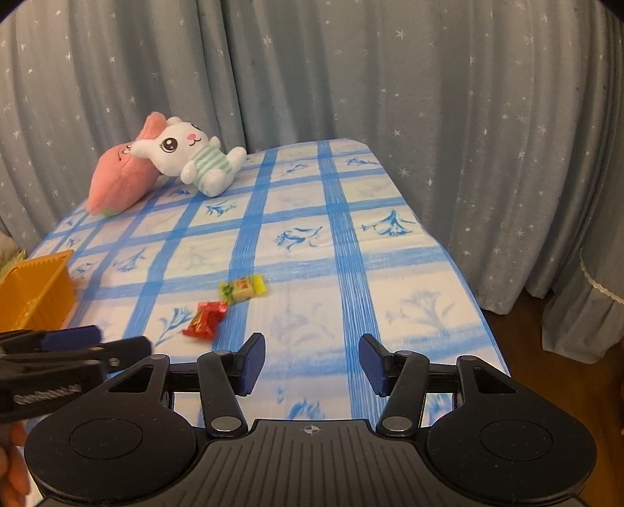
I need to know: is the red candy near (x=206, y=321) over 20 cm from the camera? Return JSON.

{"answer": true}

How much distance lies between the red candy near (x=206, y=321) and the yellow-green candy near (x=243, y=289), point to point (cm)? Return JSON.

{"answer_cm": 5.0}

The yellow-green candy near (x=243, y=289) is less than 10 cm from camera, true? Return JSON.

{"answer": false}

